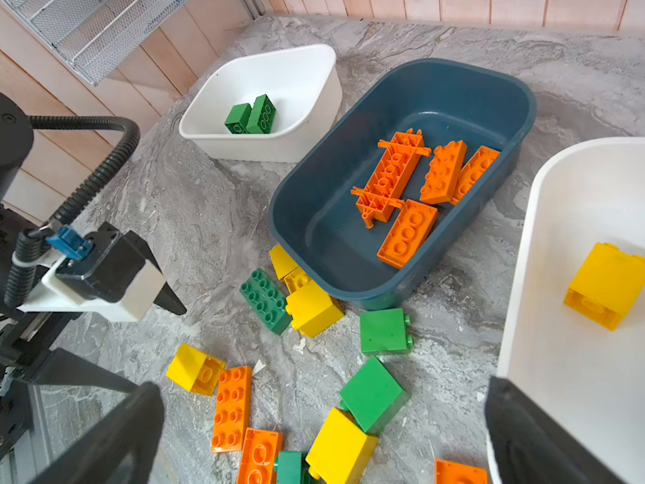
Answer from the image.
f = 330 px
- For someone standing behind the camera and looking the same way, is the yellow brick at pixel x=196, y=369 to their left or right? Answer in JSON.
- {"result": "left"}
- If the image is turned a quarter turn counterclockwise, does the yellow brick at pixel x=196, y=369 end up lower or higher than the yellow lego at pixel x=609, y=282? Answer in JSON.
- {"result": "lower"}
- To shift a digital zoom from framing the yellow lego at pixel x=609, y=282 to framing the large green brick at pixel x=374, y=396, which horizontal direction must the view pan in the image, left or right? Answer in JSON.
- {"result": "left"}
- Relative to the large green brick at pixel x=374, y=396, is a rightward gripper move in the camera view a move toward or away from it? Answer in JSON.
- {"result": "toward"}
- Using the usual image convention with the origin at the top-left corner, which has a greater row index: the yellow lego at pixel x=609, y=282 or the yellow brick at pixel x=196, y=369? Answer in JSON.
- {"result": "the yellow brick"}
